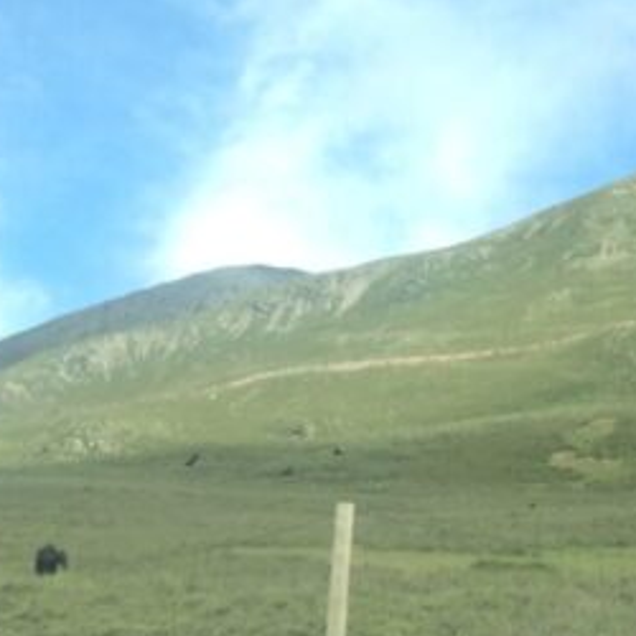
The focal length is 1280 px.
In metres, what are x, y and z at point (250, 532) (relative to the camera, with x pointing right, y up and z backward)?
(-2.62, -8.37, -48.99)

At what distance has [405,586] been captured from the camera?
27.8 m

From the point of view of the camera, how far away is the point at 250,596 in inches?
1002

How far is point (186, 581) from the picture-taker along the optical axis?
97.9 feet

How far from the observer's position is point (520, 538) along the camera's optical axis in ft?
146

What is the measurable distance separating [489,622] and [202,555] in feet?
63.3

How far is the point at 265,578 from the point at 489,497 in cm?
4724

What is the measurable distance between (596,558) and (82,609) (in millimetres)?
17512

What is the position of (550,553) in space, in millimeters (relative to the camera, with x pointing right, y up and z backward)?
(7029, -7192, -38924)

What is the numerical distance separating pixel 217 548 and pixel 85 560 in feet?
17.7

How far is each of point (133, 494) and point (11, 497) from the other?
752 cm

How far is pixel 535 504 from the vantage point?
2644 inches

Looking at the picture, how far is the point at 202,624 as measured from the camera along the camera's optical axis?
21.1m

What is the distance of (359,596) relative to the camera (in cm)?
2506

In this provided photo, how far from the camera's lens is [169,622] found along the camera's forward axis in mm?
21946

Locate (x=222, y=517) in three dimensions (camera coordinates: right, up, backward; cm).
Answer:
(-447, -939, -5910)

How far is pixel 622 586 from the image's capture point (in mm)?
26830
